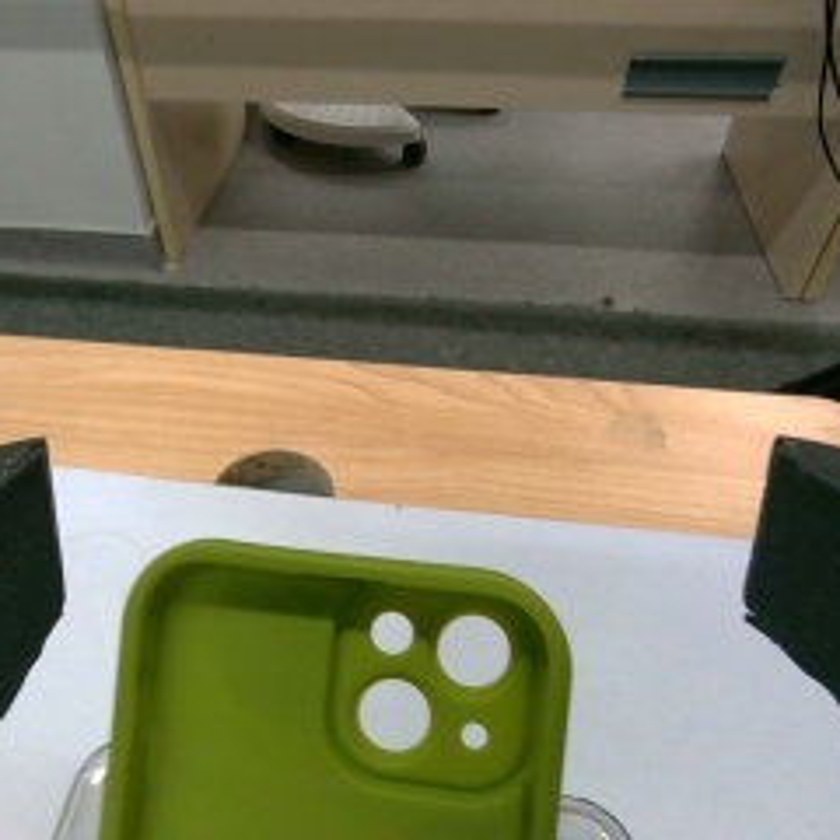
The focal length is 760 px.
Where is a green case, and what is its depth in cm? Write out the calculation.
Position in the image: (292, 642)
Opposite edges: (117, 691), (568, 691)
Size in the image = 568 − 117 = 451 px
Actual size ≈ 7.7 cm
Depth = focal length × actual size ÷ size in the image = 760 × 7.7 ÷ 451 = 13.0 cm
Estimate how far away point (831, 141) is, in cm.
115.3
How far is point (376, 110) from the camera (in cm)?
167.6
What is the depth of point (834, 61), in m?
1.044
